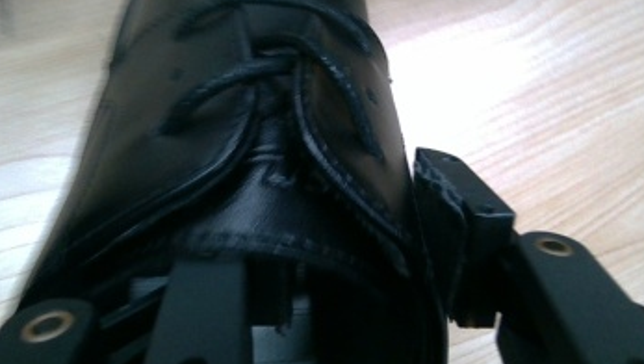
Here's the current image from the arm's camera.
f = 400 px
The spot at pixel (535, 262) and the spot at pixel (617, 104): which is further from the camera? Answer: That would be the spot at pixel (617, 104).
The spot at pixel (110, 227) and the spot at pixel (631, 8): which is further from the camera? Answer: That would be the spot at pixel (631, 8).
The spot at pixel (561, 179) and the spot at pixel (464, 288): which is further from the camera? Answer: That would be the spot at pixel (561, 179).
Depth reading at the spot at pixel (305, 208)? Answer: I'd estimate 6.9 cm.
